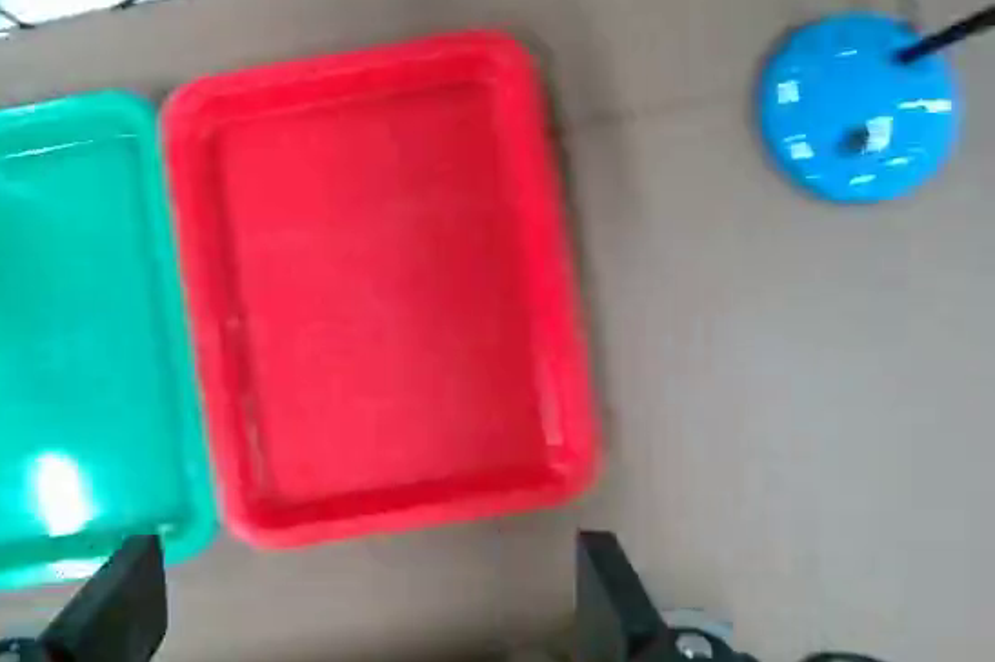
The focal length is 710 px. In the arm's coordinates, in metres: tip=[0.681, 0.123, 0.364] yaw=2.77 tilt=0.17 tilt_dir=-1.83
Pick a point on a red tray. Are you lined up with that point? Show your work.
Red tray: pixel (379, 270)
Where the gripper would land: (415, 391)
Offset right in the image ≈ -0.026 m
Offset up in the image ≈ 0.088 m
Image right, in the arm's axes = (cos(yaw), sin(yaw)) = (cos(2.77), sin(2.77)) = (-0.932, 0.363)
Image up, in the arm's axes = (-sin(yaw), cos(yaw)) = (-0.363, -0.932)
Move = offset right × image right + offset up × image up = -0.026 × (-0.932, 0.363) + 0.088 × (-0.363, -0.932) = (-0.008, -0.091) m
Target = tip + move = (0.681, 0.123) + (-0.008, -0.091) = (0.673, 0.032) m
Distance to move = √((-0.008)² + (-0.091)²) = 0.091 m
Lined up (within 0.02 m)? 0.091 ≥ 0.02, so no
